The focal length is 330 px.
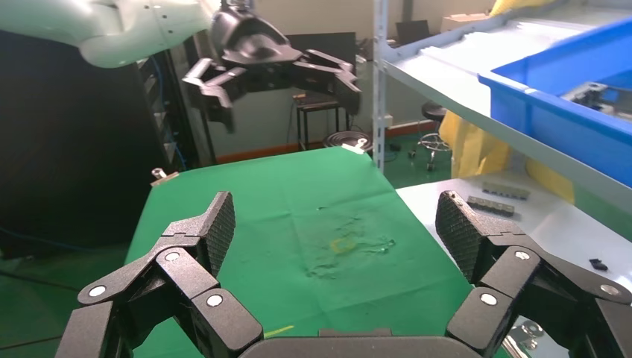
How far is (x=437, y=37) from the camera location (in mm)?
712

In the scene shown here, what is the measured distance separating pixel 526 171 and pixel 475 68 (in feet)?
1.976

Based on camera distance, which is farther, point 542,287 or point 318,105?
point 318,105

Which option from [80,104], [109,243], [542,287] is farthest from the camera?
[109,243]

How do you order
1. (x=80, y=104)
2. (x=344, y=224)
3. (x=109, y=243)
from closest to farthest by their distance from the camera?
(x=344, y=224), (x=80, y=104), (x=109, y=243)

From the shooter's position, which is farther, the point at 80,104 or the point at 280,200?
the point at 80,104

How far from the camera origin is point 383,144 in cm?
88.2

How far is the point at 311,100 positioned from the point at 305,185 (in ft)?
5.515

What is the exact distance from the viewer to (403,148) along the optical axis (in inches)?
112.56

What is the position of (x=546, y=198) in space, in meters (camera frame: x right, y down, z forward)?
(0.641, 0.045, 0.904)

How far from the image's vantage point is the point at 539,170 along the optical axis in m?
0.966

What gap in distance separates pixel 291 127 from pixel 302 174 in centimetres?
189.5

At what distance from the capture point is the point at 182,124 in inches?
92.58

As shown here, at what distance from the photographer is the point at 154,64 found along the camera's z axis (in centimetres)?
206.9

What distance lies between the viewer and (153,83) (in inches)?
75.93

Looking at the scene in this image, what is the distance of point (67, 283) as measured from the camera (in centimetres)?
178.4

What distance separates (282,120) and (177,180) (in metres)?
1.846

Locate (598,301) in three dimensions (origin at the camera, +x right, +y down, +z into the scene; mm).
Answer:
(72, 31, 83)

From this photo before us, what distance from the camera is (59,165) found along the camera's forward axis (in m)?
1.680

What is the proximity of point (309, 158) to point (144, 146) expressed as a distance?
121.1 centimetres

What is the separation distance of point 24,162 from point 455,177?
202.3 centimetres

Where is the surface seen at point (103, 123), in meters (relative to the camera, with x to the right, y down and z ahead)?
(-1.085, -0.299, 1.628)

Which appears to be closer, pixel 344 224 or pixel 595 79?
pixel 595 79
